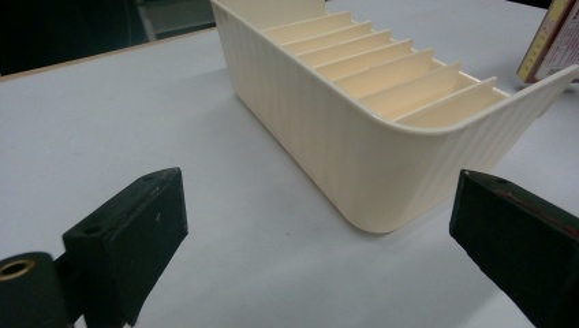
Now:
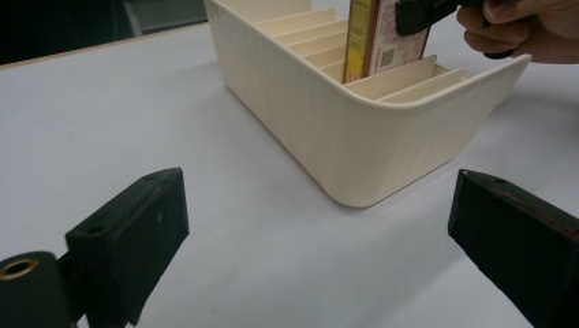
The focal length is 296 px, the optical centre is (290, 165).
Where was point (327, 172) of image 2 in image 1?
[343, 195]
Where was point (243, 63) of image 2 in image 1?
[253, 73]
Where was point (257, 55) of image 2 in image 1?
[267, 66]
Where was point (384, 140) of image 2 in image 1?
[411, 165]
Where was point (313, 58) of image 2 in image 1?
[327, 68]
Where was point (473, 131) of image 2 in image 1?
[506, 148]
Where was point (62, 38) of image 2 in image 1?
[78, 43]
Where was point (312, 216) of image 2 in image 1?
[326, 242]
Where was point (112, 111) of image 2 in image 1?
[118, 122]
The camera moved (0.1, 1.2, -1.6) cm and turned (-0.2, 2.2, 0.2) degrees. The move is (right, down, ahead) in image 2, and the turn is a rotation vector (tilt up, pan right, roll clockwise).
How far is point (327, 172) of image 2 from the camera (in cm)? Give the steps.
In image 1: (343, 195)
Lens distortion: small
With the camera's turn undone = (343, 195) rotated by (0.2, -2.2, -0.2) degrees = (331, 194)
Disparity in y = 194 - 172 = 22 px
Pixels from centre = 194 - 165 = 29 px
Depth = (focal length · move down - pixels from centre · move ahead) / disparity = (296 · 1.2 - 29 · (-1.6)) / 22 = (355.2 - (-46.4)) / 22 = 401.6 / 22 = 18.3 cm
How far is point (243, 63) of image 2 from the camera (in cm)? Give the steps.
In image 1: (253, 73)
Lens distortion: small
With the camera's turn undone = (253, 73) rotated by (0.2, -2.2, -0.2) degrees = (241, 71)
Disparity in y = 71 - 63 = 8 px, too small to triangulate
Estimated depth ≈ 23.7 cm
